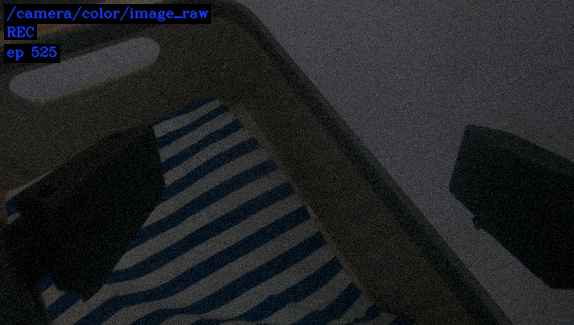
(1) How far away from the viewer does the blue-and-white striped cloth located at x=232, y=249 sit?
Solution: 172 mm.
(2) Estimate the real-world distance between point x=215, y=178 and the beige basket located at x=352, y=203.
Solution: 86 mm.
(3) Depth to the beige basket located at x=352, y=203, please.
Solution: 154 mm.
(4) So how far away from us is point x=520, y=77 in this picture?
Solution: 282 mm.
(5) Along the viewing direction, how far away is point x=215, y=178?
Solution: 186 mm.
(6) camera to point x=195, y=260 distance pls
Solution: 169 mm.
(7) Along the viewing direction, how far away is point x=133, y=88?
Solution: 197 mm.
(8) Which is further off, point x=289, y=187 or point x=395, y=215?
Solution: Point x=289, y=187.
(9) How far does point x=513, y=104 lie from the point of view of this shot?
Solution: 265 mm.
